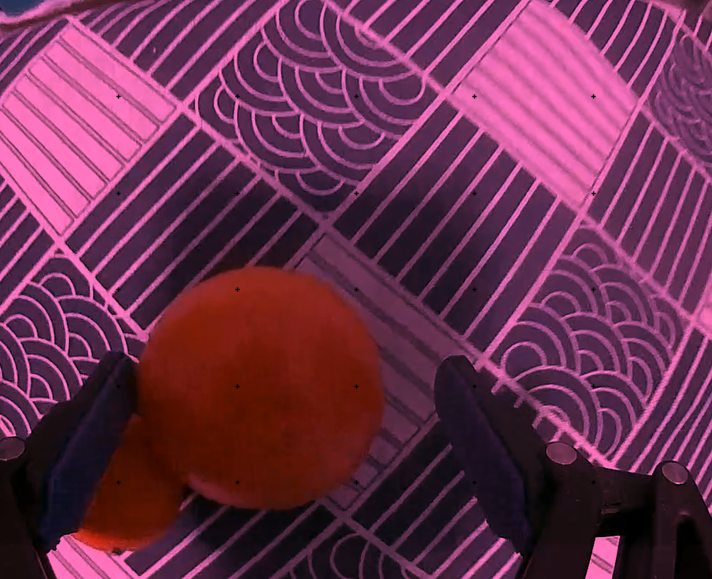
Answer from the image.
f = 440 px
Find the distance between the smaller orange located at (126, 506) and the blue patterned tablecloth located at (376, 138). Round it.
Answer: 6 inches
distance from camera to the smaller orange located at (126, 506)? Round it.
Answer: 4 inches
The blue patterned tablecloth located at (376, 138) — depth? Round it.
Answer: 6 inches
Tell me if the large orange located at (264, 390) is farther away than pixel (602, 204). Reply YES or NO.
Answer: NO
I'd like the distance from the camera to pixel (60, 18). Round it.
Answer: 6 inches
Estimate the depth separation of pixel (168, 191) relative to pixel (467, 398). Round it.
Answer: 2 inches
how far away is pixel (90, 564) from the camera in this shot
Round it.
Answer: 5 inches
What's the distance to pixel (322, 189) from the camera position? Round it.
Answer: 6 inches
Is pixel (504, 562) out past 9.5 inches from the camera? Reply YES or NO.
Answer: NO
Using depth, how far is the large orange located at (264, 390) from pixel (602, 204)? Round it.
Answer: 6 inches
